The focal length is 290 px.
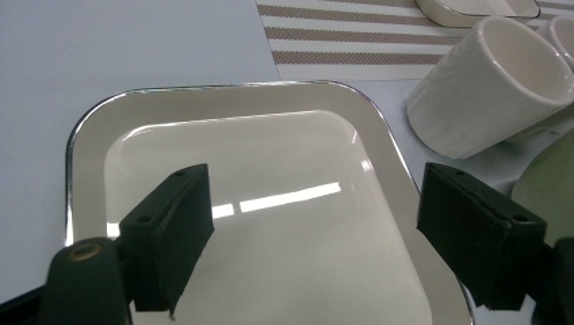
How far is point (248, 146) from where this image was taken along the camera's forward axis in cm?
15.8

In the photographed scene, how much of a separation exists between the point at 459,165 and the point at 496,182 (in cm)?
3.0

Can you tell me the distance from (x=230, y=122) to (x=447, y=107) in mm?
126

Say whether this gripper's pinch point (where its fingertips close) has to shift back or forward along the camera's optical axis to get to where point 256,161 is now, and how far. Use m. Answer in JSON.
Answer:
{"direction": "forward", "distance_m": 0.042}

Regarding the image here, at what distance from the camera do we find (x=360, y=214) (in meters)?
0.16

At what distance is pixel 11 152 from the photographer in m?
0.13

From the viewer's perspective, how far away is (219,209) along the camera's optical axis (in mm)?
140

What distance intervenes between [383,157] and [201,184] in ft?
0.37

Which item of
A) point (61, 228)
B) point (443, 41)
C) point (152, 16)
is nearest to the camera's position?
point (61, 228)

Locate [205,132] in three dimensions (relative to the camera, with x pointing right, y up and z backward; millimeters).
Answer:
(-43, 16, -153)

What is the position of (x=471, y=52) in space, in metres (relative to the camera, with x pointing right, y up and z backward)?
(0.096, 0.058, -0.152)

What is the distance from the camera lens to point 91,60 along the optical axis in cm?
15.8

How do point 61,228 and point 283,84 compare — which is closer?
point 61,228

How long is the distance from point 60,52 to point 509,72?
0.863 ft

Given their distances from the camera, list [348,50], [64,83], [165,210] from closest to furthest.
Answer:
[165,210]
[64,83]
[348,50]

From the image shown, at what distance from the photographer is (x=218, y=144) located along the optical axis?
15.3cm

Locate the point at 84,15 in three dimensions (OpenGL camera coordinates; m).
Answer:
(-0.118, 0.085, -0.169)

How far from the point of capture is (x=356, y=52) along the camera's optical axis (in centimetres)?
22.2

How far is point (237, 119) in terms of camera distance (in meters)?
0.16

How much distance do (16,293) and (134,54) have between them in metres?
0.12

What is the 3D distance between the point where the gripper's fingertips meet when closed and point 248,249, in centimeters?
4.9

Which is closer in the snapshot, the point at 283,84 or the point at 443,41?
the point at 283,84

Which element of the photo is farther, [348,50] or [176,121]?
[348,50]

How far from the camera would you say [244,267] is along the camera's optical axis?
0.13 m

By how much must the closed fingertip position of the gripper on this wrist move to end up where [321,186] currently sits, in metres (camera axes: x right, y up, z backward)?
(0.009, -0.005, -0.047)

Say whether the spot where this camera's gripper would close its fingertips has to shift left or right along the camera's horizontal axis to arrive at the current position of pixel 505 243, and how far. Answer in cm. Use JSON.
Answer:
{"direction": "right", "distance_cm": 3.9}

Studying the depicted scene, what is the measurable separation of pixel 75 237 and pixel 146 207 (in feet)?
0.17
